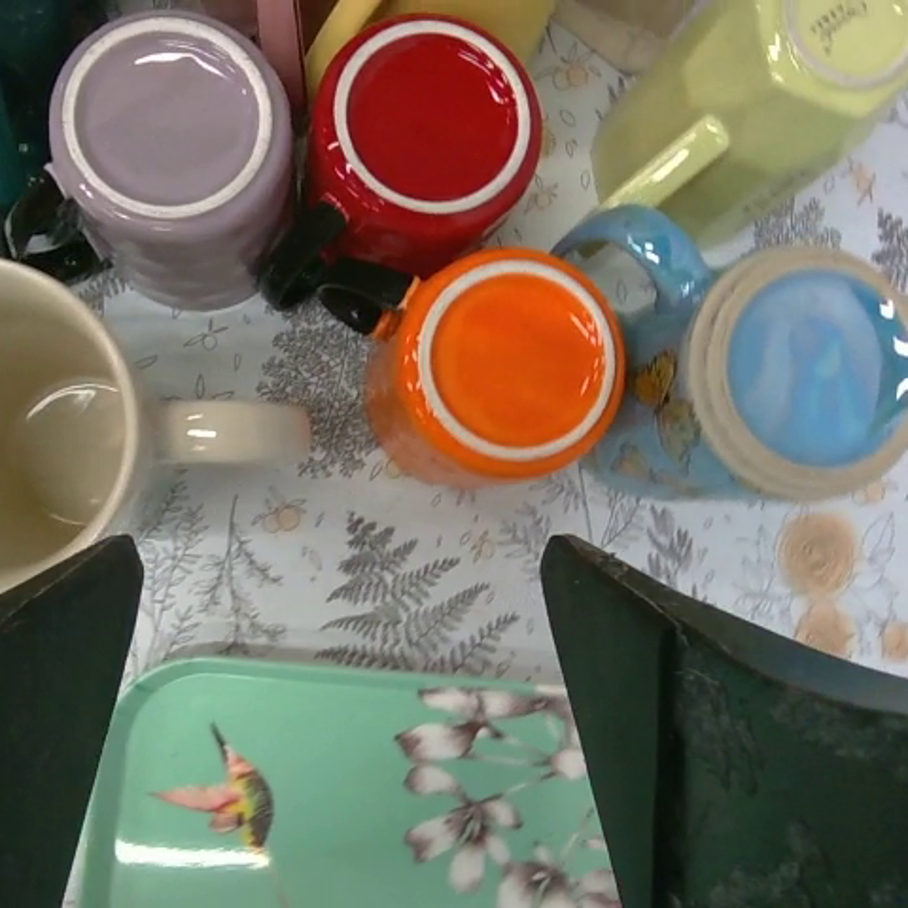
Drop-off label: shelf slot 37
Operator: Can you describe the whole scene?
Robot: Several colourful mugs, most of them upside down, sit on a pale cloth printed with plants. Below them is part of a green tray decorated with a bird and flowers. Two dark gripper fingers reach in from the lower left and right.
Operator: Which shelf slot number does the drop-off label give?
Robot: The label gives shelf slot 37.
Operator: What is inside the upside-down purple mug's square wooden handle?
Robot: Its handle isn't wooden; it's glossy black.
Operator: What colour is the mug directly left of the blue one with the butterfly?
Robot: Orange.
Operator: What is the remaining forward travel for the fingers to reach the green tray located at <337, 776>? (Unit: mm)
Robot: 22 millimetres.
